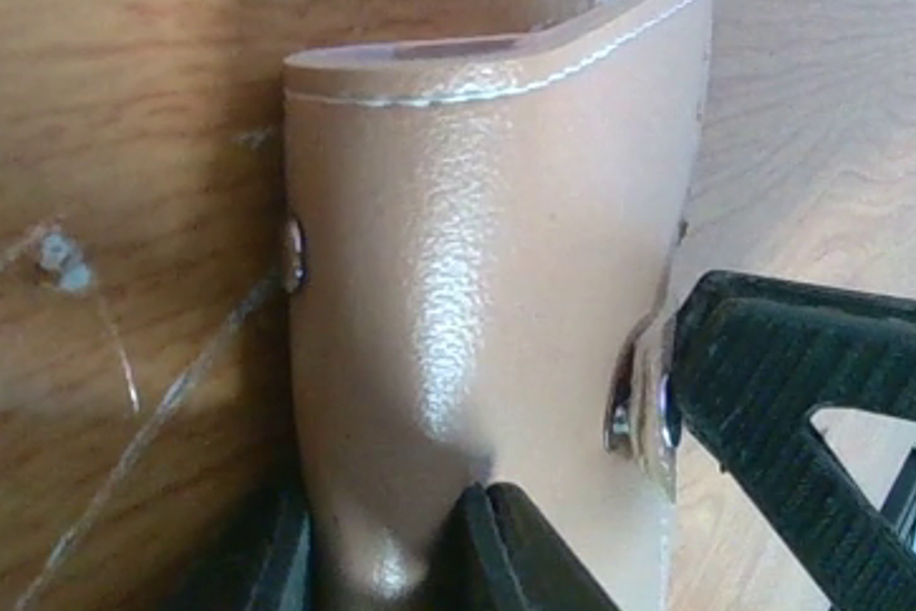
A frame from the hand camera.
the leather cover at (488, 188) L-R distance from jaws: 8 mm right
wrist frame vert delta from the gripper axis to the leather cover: 38 mm up
